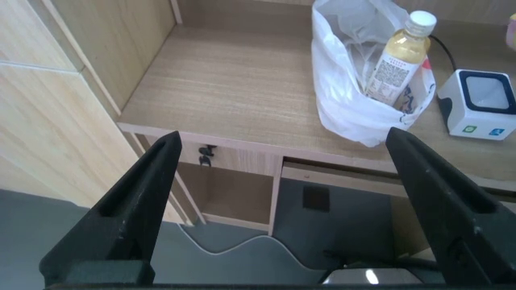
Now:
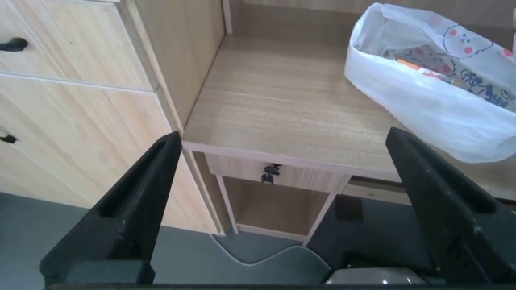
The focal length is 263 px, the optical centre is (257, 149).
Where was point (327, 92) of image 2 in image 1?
[265, 78]
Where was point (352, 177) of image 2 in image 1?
[284, 158]
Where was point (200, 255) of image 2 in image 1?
[168, 245]
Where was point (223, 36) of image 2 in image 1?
[173, 26]
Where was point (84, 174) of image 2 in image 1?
[41, 160]
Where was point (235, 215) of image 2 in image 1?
[197, 204]
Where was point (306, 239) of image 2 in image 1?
[270, 228]
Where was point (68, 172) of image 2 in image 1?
[26, 159]
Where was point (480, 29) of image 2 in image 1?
hidden
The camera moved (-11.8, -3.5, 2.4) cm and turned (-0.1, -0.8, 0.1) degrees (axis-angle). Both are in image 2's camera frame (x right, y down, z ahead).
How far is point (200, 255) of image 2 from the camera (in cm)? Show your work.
Match in image 1: (168, 245)
Lens distortion: small
Corrected for the turn = (168, 245) rotated by (0.1, 0.8, -0.1) degrees = (172, 244)
Parallax in x = 172 - 200 = -28 px
Pixels from centre = 172 - 257 = -85 px
Depth = (focal length * move right - pixels from centre * move ahead) / parallax = (263 * (-11.8) - (-85) * 2.4) / (-28) = (-3103.4 - (-204)) / (-28) = -2899.4 / (-28) = 103.5 cm
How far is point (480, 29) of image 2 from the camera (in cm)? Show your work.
Match in image 1: hidden, so can't triangulate
Depth by eye: about 64.7 cm
